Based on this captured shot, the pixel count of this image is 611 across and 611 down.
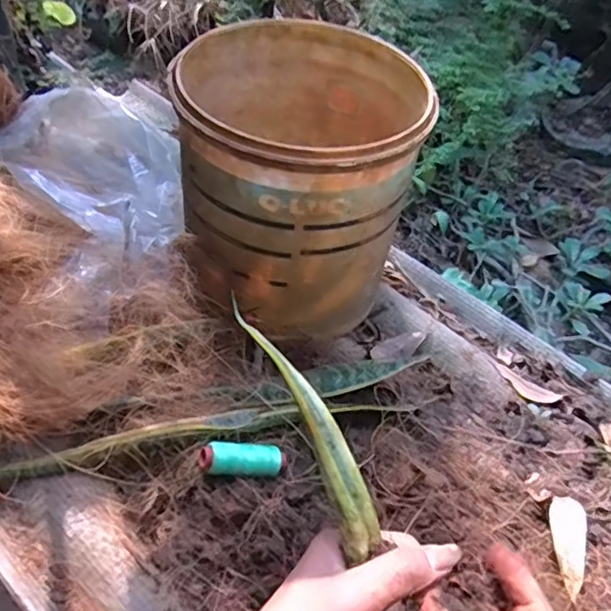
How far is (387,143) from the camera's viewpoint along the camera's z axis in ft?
1.21

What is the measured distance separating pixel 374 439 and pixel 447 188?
172.8 centimetres

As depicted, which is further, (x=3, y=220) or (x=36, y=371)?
(x=3, y=220)

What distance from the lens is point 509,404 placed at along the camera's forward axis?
1.560 feet

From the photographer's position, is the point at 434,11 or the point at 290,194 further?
the point at 434,11

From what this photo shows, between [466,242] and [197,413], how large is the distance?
1.61 metres

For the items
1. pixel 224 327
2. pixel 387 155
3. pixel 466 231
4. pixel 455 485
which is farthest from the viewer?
pixel 466 231

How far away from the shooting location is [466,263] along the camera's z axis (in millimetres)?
1910

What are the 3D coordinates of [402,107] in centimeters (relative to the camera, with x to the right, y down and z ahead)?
(7.6, -15.5, 46.5)

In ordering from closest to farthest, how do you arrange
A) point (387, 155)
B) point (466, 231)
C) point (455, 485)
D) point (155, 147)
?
point (387, 155) < point (455, 485) < point (155, 147) < point (466, 231)

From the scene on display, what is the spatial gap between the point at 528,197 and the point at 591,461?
1929 millimetres

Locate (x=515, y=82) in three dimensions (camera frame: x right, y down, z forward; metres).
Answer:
(0.679, -0.720, 1.915)

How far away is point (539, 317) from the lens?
68.47 inches

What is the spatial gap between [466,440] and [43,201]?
1.247 ft

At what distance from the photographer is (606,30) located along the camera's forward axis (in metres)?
2.29

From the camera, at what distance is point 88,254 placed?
46.2cm

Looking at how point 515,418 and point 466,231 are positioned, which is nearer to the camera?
point 515,418

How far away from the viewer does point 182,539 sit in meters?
0.37

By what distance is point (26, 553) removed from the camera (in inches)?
14.84

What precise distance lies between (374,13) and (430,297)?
2217mm

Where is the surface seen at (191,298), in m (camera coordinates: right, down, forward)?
(-0.086, -0.005, 0.449)

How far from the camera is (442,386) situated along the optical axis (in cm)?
48.0
